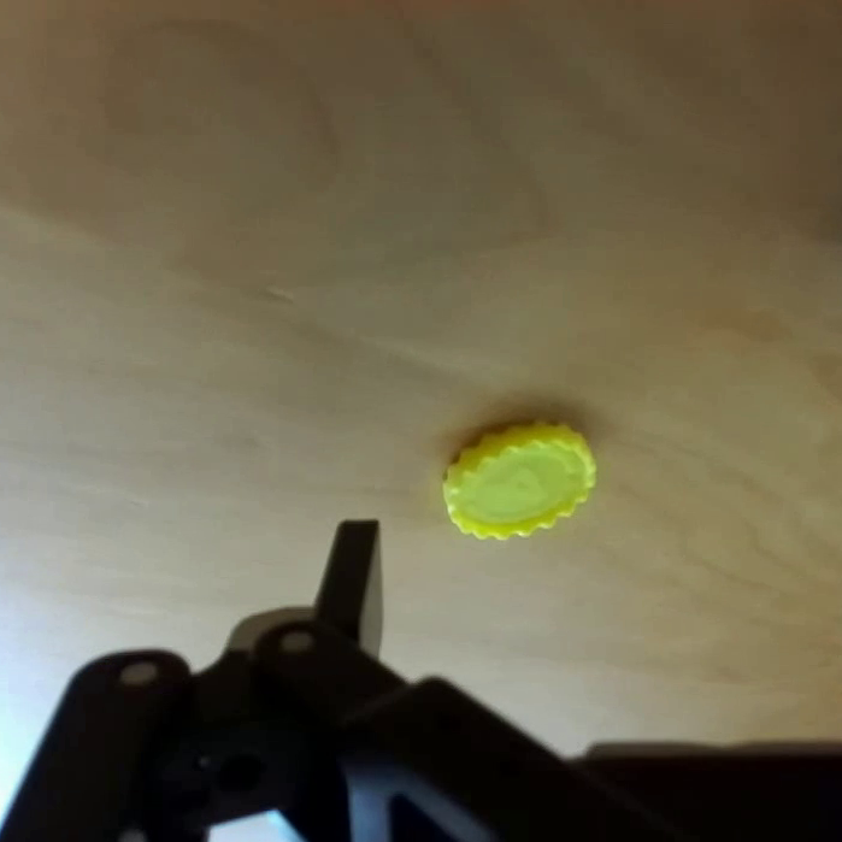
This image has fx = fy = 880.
- What's nearer the camera in this picture, the yellow disc located at (519, 482) or the desk located at (187, 398)? Answer in a sentence.
- That would be the desk.
- 0.8 inches wide hole, the yellow disc located at (519, 482) pass or not
- No.
